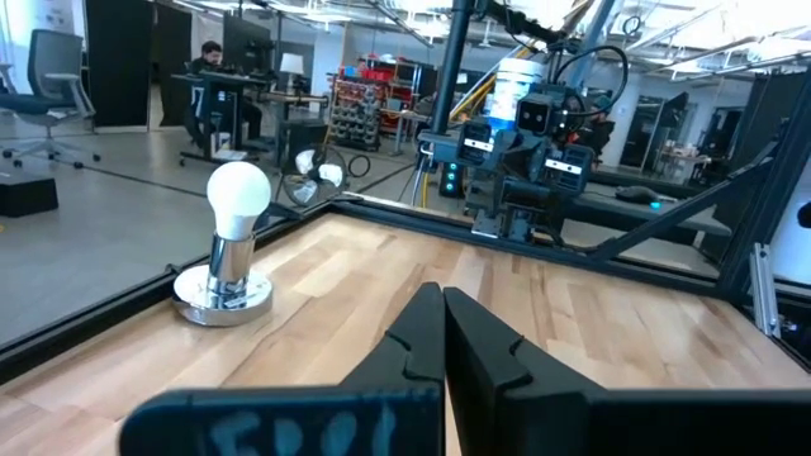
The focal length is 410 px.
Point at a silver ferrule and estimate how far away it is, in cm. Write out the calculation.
Position in the image: (229, 267)
Edges: (226, 293), (233, 241)
Span in pixels = √((233 - 226)² + (293 - 241)²) = 52 px
Real span ≈ 4.6 cm
Distance from the camera = focal length · real span / span in pixels = 410 · 4.6 / 52 = 36.3 cm
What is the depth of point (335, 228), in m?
0.534
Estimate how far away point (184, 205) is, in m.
2.375
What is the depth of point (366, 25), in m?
3.656
